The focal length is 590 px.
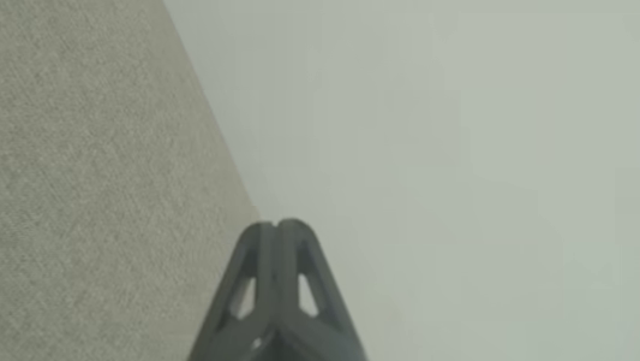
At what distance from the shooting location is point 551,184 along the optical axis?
27.63 inches

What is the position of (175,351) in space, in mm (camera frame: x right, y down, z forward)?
(-72, 85, 292)

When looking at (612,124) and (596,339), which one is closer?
(612,124)

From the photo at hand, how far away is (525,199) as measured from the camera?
71.4 cm

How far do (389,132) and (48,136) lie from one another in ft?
1.555

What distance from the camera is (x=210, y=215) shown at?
1.237 feet

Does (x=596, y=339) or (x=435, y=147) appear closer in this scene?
(x=435, y=147)

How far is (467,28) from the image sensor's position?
601 mm

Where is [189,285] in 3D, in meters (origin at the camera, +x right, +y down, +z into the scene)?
(-0.072, 0.057, 0.321)

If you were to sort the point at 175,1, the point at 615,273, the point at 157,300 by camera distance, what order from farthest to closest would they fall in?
the point at 615,273
the point at 175,1
the point at 157,300

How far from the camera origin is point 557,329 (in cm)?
83.5

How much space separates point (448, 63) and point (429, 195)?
0.166 metres

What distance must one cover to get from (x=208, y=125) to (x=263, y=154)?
0.875 feet

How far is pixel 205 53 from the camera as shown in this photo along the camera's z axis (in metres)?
0.618

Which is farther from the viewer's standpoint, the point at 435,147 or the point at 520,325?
the point at 520,325

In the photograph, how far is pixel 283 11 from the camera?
0.594 m

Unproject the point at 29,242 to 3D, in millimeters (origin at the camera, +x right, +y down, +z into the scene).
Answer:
(-105, 22, 210)

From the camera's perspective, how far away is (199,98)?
419mm

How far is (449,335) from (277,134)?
1.307 ft

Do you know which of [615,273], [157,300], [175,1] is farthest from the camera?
[615,273]

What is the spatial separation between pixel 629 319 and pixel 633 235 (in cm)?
15.3

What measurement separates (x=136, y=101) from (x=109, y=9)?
0.050m

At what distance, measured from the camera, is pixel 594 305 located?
0.807 m
